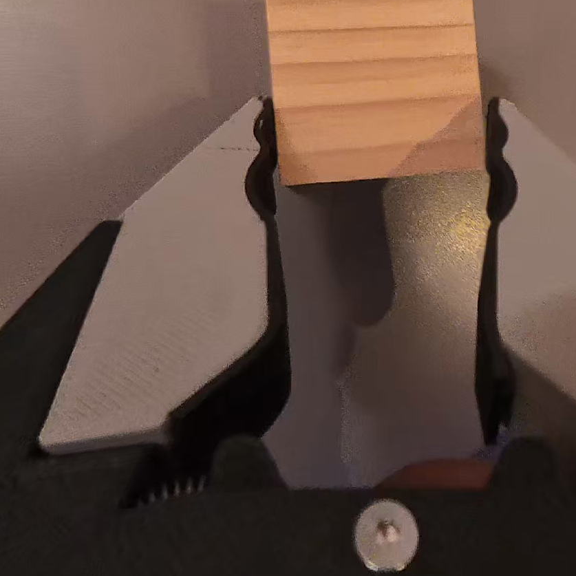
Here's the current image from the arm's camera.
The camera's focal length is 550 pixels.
Distance from camera to point (x=291, y=409) minus distance to point (x=140, y=214): what is it (centimeters)? Digits only.
9.2
Tell me the distance from the viewpoint to point (x=336, y=343). Measure in centimeters. Digits only.
18.8
Estimate the distance from the camera to point (x=38, y=154). Measure in centimeters. Digits only.
17.5
farther from camera: point (x=374, y=398) or point (x=560, y=438)?
point (x=374, y=398)
how far point (x=336, y=343) from point (x=38, y=154)
Measure in centimeters. Digits only.
10.7
